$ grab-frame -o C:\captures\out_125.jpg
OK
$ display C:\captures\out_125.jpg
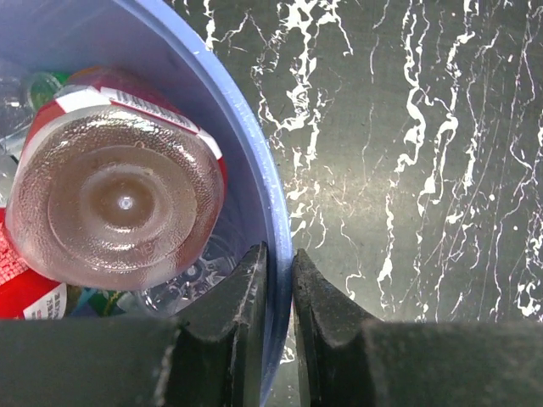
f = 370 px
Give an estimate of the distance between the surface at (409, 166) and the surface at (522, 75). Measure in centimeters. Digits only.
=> 17.9
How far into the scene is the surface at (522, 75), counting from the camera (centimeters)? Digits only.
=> 42.2
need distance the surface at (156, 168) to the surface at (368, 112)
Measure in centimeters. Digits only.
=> 33.7
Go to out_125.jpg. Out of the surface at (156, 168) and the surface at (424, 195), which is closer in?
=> surface at (156, 168)
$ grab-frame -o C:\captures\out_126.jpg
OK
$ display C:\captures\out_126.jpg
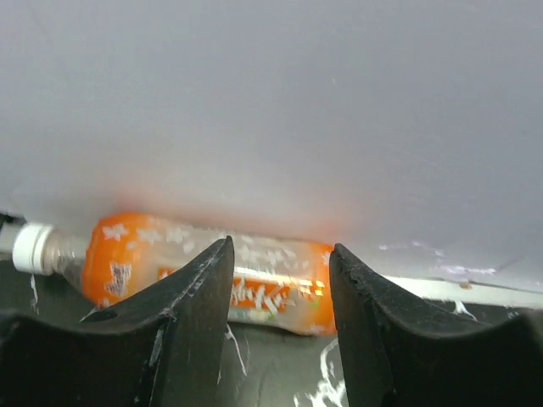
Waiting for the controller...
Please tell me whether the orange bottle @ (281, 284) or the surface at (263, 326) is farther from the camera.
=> surface at (263, 326)
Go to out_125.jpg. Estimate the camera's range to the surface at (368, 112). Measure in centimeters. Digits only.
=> 40.9
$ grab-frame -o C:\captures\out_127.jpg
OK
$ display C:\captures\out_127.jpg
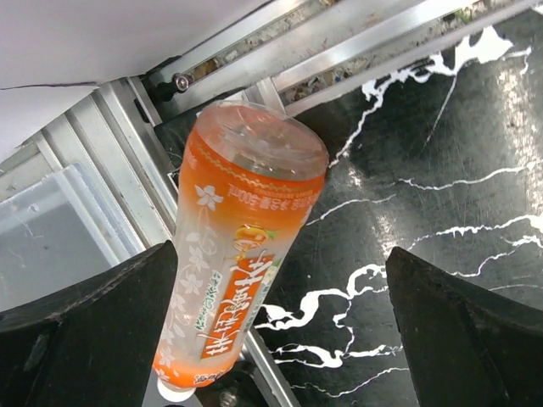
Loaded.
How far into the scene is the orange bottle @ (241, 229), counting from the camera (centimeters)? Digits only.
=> 15.4
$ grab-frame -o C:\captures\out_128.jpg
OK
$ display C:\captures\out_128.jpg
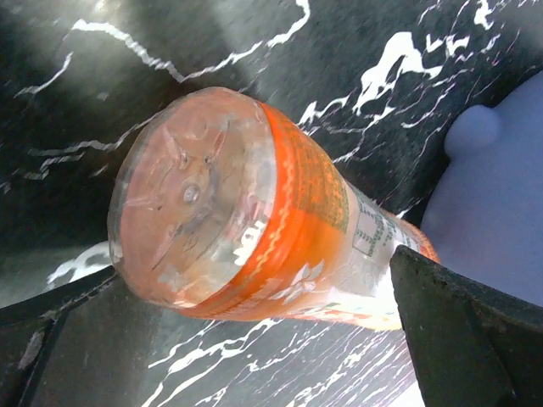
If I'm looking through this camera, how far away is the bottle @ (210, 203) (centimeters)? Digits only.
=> 9.5
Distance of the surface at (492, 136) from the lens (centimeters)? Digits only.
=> 20.6
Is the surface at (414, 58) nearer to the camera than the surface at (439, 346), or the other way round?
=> surface at (439, 346)
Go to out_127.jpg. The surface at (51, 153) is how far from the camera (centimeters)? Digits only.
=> 27.1
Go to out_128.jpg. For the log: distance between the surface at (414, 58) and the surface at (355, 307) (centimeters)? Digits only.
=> 11.7
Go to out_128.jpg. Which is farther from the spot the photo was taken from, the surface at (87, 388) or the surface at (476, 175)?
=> surface at (476, 175)
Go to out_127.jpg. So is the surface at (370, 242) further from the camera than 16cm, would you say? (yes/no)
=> yes
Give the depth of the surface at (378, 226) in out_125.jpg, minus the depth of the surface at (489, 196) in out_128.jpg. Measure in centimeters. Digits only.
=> 21.5
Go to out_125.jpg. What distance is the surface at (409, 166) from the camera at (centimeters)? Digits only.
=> 41.5
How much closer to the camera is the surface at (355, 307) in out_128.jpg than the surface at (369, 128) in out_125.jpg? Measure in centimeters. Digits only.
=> 26.2
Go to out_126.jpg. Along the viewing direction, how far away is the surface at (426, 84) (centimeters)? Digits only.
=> 16.0
